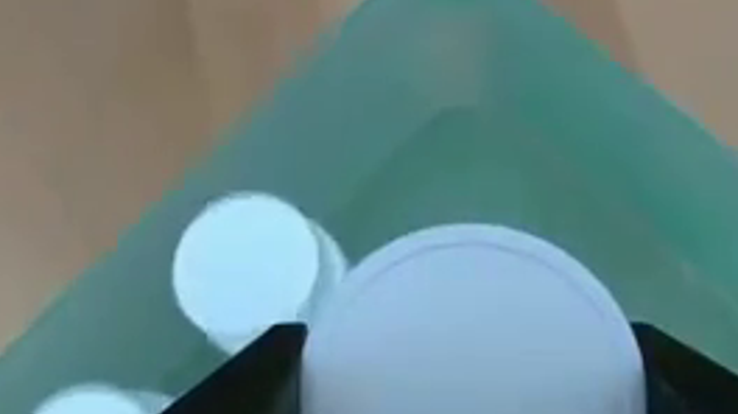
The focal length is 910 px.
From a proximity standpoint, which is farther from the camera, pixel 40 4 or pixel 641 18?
pixel 40 4

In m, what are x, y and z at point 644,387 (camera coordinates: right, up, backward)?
(0.028, -0.018, -0.092)

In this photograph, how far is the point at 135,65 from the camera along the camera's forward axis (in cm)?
32.1

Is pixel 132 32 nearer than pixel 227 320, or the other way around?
pixel 227 320

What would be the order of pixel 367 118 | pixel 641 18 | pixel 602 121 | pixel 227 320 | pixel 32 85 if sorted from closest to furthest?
pixel 227 320, pixel 602 121, pixel 367 118, pixel 641 18, pixel 32 85

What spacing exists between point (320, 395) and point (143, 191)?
0.734 feet

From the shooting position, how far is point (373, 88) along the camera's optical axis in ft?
0.871

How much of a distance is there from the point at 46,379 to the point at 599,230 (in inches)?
6.48

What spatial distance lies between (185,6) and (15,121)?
0.074 meters

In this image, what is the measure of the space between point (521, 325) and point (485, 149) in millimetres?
200

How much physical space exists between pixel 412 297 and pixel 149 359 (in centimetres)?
19.6

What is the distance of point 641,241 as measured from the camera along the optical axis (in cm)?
27.1

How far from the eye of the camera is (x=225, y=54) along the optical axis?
0.317 metres

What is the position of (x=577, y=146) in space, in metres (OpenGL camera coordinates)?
(0.060, 0.017, -0.265)

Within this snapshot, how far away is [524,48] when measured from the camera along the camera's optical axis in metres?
0.251

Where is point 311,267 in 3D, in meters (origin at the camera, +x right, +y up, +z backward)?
(-0.014, -0.014, -0.212)

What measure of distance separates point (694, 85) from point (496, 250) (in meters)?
0.218

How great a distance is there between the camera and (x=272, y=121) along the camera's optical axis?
0.789 feet

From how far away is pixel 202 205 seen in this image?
24.4 centimetres

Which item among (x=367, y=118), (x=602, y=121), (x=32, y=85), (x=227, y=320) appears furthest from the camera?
(x=32, y=85)

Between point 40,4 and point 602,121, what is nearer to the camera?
point 602,121

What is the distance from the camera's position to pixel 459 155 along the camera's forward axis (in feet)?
0.954

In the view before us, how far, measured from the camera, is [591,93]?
0.768ft
